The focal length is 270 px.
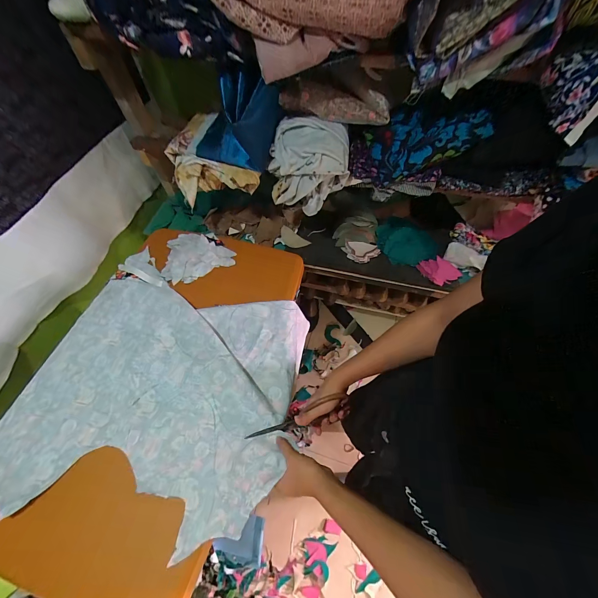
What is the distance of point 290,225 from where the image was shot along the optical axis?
0.914 meters

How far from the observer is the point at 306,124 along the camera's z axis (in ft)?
2.084

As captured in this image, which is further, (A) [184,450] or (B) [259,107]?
(B) [259,107]

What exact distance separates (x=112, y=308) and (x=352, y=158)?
2.249 feet

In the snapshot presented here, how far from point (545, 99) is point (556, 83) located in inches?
1.43

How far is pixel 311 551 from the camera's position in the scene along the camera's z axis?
3.173 feet

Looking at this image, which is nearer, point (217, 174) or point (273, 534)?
point (217, 174)

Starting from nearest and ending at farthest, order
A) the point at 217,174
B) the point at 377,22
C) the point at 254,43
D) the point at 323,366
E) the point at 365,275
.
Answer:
the point at 377,22
the point at 254,43
the point at 217,174
the point at 365,275
the point at 323,366

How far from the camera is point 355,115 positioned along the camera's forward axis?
622 mm

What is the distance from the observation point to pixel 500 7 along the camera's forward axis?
382mm

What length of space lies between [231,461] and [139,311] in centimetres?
40.1

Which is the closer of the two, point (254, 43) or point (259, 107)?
point (254, 43)

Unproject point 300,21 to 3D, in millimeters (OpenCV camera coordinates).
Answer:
(2, -475, 464)

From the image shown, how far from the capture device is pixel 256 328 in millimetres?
630

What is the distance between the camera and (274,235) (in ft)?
3.220

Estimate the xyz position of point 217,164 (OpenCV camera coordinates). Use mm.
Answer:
(-204, -336, 677)

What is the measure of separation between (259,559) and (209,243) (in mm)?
1089

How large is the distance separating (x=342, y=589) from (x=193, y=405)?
3.072 feet

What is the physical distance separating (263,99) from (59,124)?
546 mm

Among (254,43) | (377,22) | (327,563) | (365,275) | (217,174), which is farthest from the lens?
(327,563)

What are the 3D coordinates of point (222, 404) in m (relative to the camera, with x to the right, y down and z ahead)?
(-0.149, 0.206, 0.531)

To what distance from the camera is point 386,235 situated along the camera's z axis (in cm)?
84.6

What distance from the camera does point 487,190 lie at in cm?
61.7
